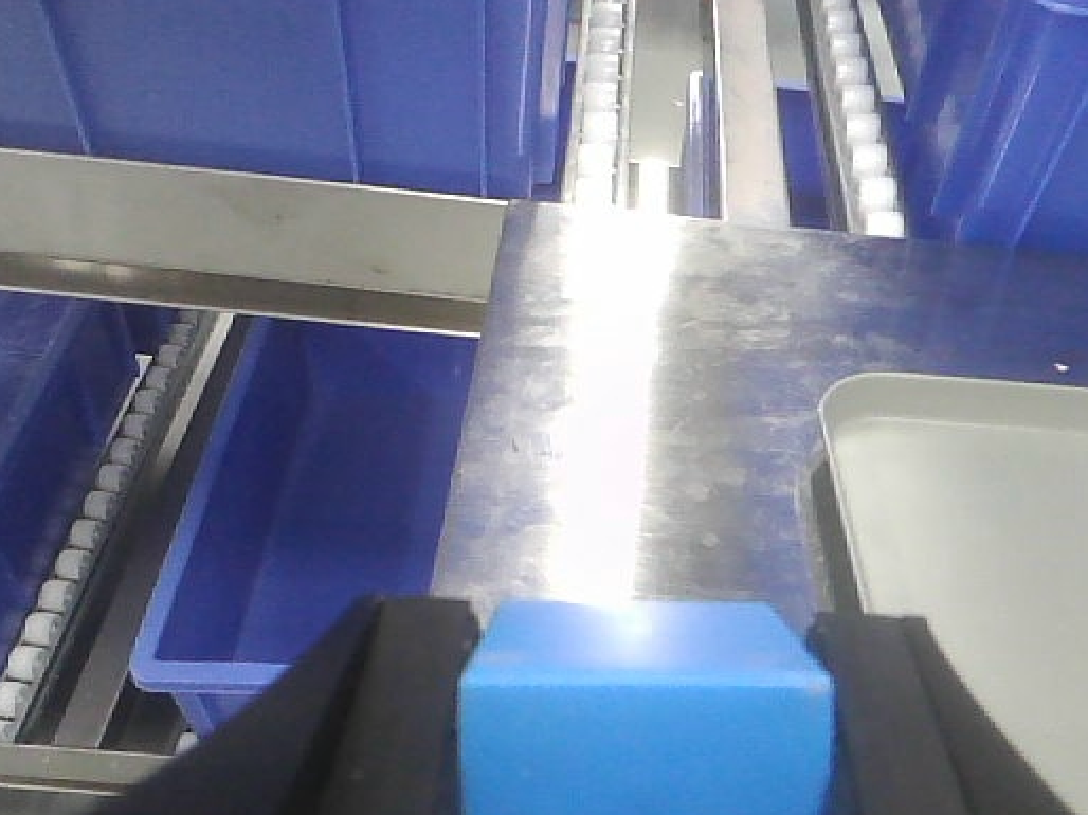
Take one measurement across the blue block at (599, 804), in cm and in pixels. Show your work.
Real size ≈ 3.3 cm
Edges: (461, 804), (823, 806)
Size in the image = √((823 − 461)² + (806 − 804)²) = 362 px
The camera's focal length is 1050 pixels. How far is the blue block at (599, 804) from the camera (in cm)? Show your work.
Distance from the camera = focal length × real size ÷ size in the image = 1050 × 3.3 ÷ 362 = 9.6 cm
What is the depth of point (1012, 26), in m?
0.492
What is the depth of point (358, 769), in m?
0.092
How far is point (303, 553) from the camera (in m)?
1.078
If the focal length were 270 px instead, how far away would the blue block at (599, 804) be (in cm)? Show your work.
Distance from the camera = focal length × real size ÷ size in the image = 270 × 3.3 ÷ 362 = 2.5 cm
